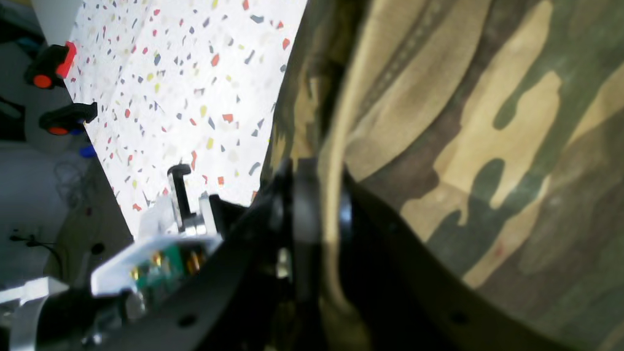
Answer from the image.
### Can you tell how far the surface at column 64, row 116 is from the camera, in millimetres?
Approximately 545 mm

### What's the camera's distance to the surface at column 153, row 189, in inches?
Approximately 15.5 in

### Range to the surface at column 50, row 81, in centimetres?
Approximately 66.7 cm

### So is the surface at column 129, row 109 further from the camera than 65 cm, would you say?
No

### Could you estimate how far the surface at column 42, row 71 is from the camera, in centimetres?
Approximately 65.5 cm

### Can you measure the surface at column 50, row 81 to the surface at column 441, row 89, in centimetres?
Approximately 76.1 cm

